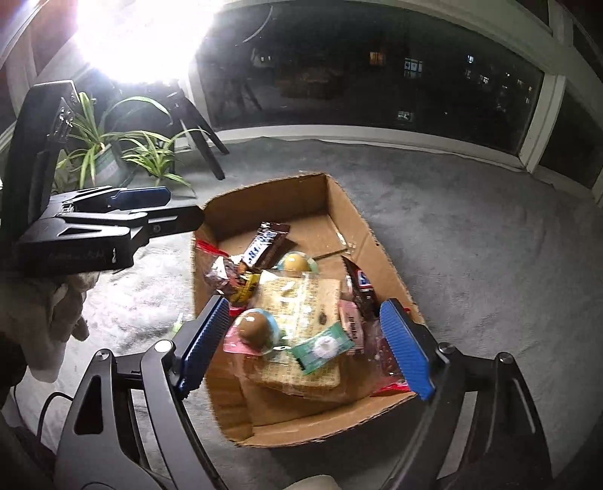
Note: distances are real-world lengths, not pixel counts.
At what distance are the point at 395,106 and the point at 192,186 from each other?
17.61 inches

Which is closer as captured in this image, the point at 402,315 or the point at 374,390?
the point at 402,315

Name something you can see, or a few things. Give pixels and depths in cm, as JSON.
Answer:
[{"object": "cracker pack", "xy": [302, 301], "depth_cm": 20.4}]

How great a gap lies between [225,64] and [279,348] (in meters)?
0.509

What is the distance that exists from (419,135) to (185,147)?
0.554 metres

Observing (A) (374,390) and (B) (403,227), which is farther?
(B) (403,227)

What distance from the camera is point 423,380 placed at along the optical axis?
0.204ft

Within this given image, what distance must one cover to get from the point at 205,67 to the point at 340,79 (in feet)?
0.939

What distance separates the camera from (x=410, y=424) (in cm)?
14.8

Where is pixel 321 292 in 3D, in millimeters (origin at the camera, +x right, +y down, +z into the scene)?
(18, 49, 209)

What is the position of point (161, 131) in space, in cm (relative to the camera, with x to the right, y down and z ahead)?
(-26.6, -20.2, 34.7)

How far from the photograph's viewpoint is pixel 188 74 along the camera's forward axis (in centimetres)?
35.7

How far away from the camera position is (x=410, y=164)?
400 mm

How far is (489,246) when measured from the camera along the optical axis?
0.881ft

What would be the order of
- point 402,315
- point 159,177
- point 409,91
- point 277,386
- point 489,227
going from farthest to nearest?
point 409,91, point 159,177, point 489,227, point 277,386, point 402,315

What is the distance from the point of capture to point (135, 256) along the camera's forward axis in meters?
0.291

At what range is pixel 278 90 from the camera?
415 mm

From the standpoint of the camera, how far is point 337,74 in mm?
378
